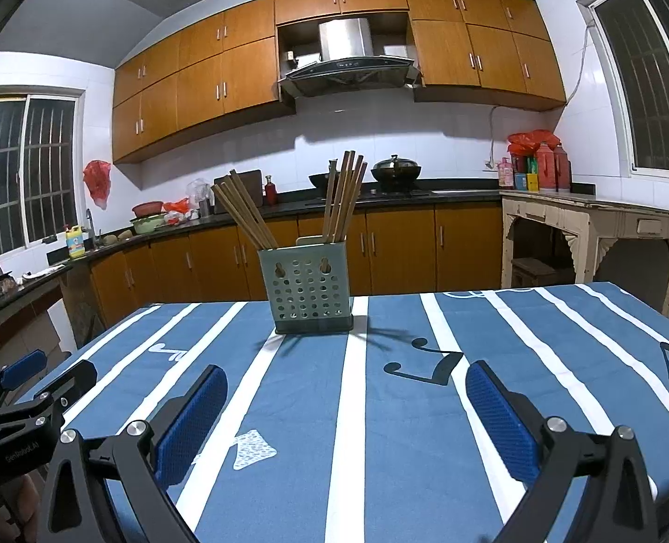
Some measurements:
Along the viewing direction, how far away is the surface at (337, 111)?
190.3 cm
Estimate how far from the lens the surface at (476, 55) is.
131.1 cm
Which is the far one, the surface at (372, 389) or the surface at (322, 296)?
the surface at (322, 296)
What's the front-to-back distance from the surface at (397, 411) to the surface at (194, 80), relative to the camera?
132.3 cm
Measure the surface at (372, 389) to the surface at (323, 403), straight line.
5.9 cm
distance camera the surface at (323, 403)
29.4 cm
